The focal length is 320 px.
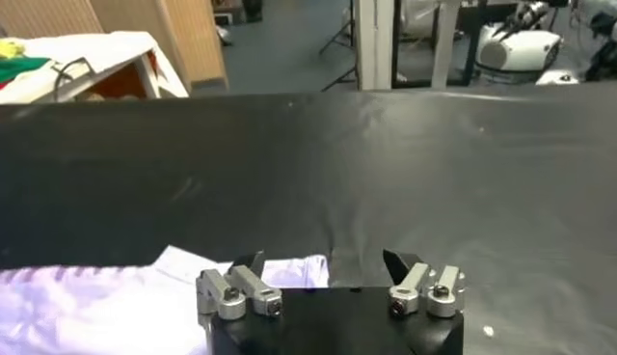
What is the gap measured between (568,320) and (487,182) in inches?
5.92

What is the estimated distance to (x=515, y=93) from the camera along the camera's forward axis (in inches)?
18.79

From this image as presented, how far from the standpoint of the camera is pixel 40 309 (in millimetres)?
263

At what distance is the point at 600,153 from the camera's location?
35.1 cm

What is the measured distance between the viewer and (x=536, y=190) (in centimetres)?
31.8

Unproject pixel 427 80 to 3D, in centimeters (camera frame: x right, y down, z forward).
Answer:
(83.0, -73.1, 224.9)

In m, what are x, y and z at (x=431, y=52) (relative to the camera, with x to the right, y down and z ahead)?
(1.084, -1.175, 2.839)

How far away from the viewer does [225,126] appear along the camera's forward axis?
19.36 inches

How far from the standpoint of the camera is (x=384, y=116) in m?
0.466

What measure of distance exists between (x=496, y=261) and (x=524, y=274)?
0.070 ft

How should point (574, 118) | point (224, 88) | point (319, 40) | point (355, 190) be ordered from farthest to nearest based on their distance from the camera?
point (319, 40), point (224, 88), point (574, 118), point (355, 190)

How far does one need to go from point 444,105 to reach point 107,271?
0.468 meters

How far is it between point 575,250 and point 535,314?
0.260 ft

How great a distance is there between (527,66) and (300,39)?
2.320 metres

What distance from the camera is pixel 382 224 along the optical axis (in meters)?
0.306

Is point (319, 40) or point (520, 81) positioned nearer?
point (520, 81)

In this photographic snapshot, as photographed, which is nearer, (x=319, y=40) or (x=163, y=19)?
(x=163, y=19)

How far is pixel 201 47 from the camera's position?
97.09 inches

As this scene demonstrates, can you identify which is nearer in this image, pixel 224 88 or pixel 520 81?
pixel 520 81

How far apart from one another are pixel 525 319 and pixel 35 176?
59.1 cm

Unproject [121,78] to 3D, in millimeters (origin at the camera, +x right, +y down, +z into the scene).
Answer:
(-735, -407, 1225)

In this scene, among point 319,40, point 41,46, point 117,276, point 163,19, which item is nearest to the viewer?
point 117,276

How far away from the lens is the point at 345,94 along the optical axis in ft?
1.750
